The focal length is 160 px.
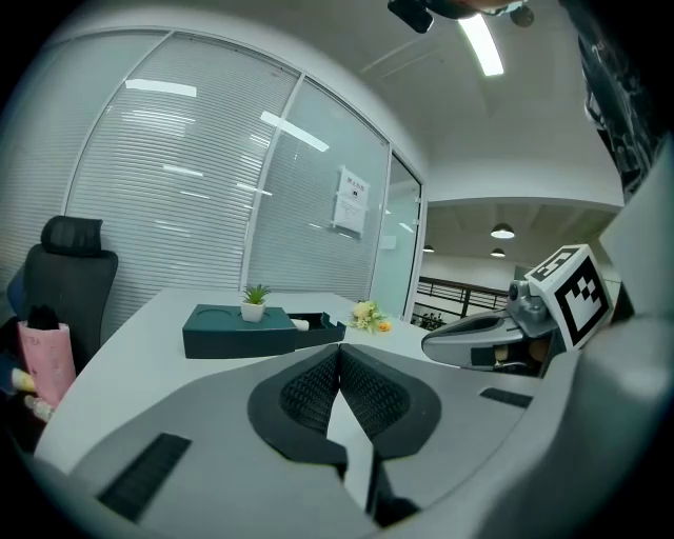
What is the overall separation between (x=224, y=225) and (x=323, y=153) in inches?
34.35

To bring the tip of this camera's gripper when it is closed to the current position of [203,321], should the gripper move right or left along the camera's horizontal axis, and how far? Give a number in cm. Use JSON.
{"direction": "left", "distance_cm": 29.6}

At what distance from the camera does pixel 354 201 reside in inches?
50.51

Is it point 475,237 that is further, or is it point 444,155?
point 475,237

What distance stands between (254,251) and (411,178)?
2.291m

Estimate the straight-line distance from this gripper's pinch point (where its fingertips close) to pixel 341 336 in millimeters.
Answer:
389

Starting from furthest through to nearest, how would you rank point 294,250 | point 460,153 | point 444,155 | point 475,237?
point 475,237
point 444,155
point 460,153
point 294,250

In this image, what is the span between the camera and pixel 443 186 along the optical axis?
6.972 ft

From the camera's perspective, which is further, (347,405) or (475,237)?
(475,237)

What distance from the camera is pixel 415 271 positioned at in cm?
221.5

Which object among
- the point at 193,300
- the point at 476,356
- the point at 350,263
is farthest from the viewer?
the point at 350,263

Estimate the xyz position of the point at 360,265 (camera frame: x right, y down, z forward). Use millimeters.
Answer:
(212, -27, 1433)

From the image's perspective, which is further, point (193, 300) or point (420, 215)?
point (420, 215)

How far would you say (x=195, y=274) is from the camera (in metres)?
0.656

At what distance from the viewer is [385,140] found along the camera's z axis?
4.826 ft

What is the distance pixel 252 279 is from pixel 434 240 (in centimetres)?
406.4

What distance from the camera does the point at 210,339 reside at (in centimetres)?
25.3

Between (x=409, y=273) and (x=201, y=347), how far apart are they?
2.355m

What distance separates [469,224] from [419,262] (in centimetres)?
211.5

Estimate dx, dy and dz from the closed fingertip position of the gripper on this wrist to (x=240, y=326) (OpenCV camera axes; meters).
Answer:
(-0.217, 0.073, 0.193)

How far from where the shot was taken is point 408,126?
5.896ft

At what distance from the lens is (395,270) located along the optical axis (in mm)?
1942

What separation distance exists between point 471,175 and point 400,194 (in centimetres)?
132.3

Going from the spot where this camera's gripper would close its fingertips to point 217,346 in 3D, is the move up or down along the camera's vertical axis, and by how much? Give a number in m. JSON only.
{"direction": "down", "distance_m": 0.108}

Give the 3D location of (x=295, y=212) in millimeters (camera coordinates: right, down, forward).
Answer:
(-271, -367, 979)

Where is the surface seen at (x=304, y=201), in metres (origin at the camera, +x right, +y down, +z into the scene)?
(-0.218, -0.453, 1.012)

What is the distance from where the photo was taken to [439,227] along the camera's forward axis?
350.2 centimetres
